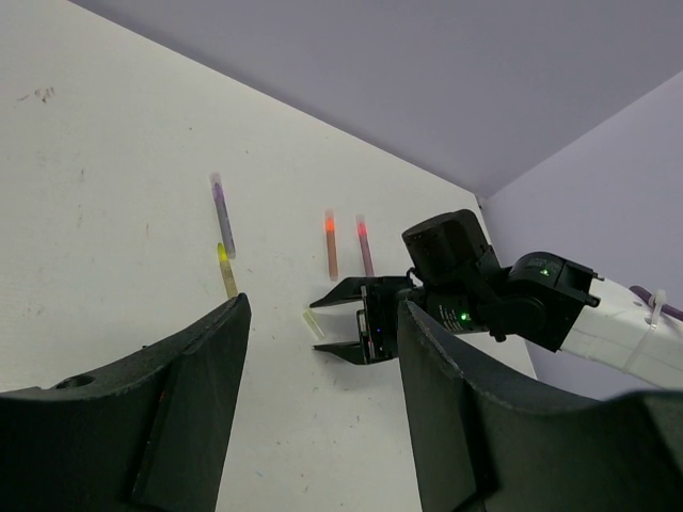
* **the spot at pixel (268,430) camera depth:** 44.1 centimeters
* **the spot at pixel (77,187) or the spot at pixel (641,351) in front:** The spot at pixel (641,351)
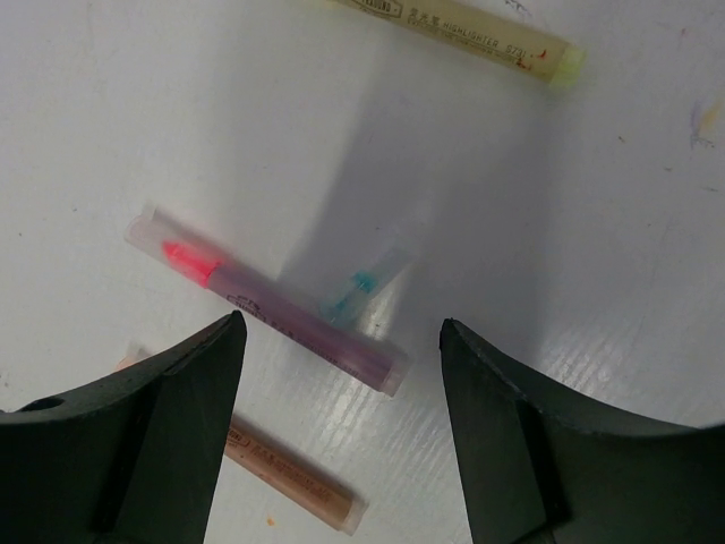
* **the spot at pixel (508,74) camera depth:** 13.4 centimeters
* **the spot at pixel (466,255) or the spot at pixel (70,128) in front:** The spot at pixel (466,255)
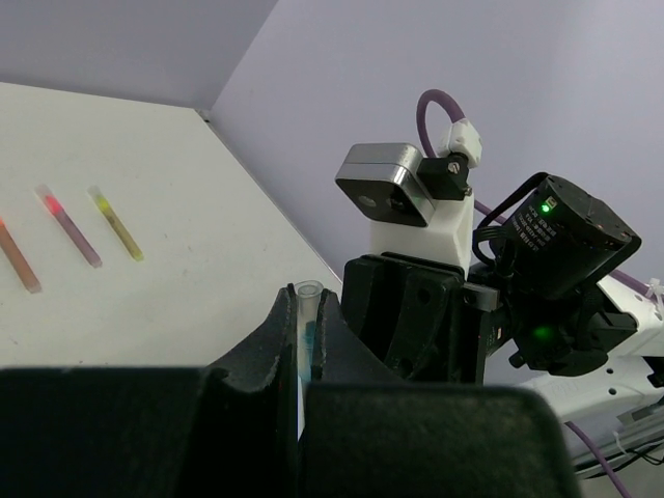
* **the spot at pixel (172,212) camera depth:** 60.4 centimeters
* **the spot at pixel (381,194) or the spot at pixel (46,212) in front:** The spot at pixel (381,194)
